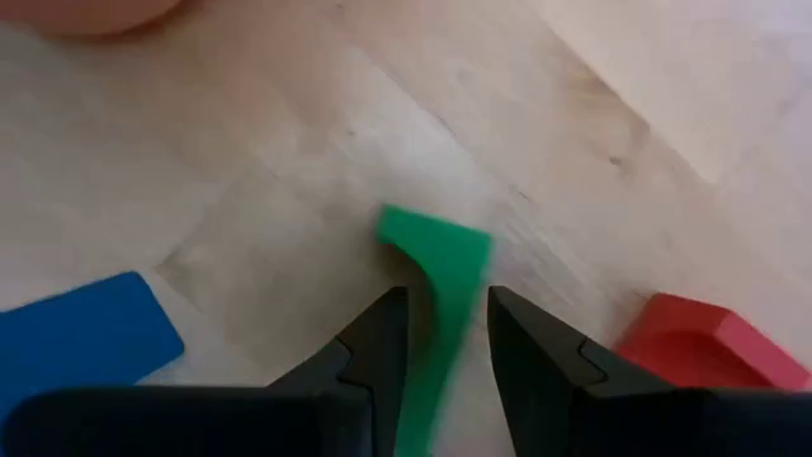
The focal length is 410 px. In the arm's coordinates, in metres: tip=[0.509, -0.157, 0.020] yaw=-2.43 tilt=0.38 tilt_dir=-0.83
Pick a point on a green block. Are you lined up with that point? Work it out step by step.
Green block: at (437, 273)
Spot straight below the gripper: (445, 296)
Gap right in the image ≈ -0.003 m
Gap up in the image ≈ 0.008 m
Image right, in the arm's axes = (cos(yaw), sin(yaw)) = (cos(-2.43), sin(-2.43)) = (-0.757, -0.653)
Image up, in the arm's axes = (-sin(yaw), cos(yaw)) = (0.653, -0.757)
Move = gap right · image right + gap up · image up = -0.003 · (-0.757, -0.653) + 0.008 · (0.653, -0.757) = (0.007, -0.004) m
Target = tip + move = (0.509, -0.157) + (0.007, -0.004) = (0.516, -0.161) m
Distance to move = √(0.007² + (-0.004)²) = 0.008 m
Lined up (within 0.02 m)? 0.008 < 0.02, so yes
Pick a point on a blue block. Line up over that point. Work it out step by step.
Blue block: at (83, 337)
Spot straight below the gripper: (445, 296)
Gap right in the image ≈ -0.094 m
Gap up in the image ≈ -0.009 m
Image right, in the arm's axes = (cos(yaw), sin(yaw)) = (cos(-2.43), sin(-2.43)) = (-0.757, -0.653)
Image up, in the arm's axes = (-sin(yaw), cos(yaw)) = (0.653, -0.757)
Move = gap right · image right + gap up · image up = -0.094 · (-0.757, -0.653) + (-0.009) · (0.653, -0.757) = (0.065, 0.068) m
Target = tip + move = (0.509, -0.157) + (0.065, 0.068) = (0.574, -0.089) m
Distance to move = √(0.065² + 0.068²) = 0.094 m
Lined up already (within 0.02 m)? 0.094 ≥ 0.02, so no
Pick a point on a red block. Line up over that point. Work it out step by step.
Red block: at (704, 343)
Spot straight below the gripper: (445, 296)
Gap right in the image ≈ 0.071 m
Gap up in the image ≈ -0.011 m
Image right, in the arm's axes = (cos(yaw), sin(yaw)) = (cos(-2.43), sin(-2.43)) = (-0.757, -0.653)
Image up, in the arm's axes = (-sin(yaw), cos(yaw)) = (0.653, -0.757)
Move = gap right · image right + gap up · image up = 0.071 · (-0.757, -0.653) + (-0.011) · (0.653, -0.757) = (-0.061, -0.038) m
Target = tip + move = (0.509, -0.157) + (-0.061, -0.038) = (0.448, -0.195) m
Distance to move = √((-0.061)² + (-0.038)²) = 0.072 m
Lined up already (within 0.02 m)? 0.072 ≥ 0.02, so no
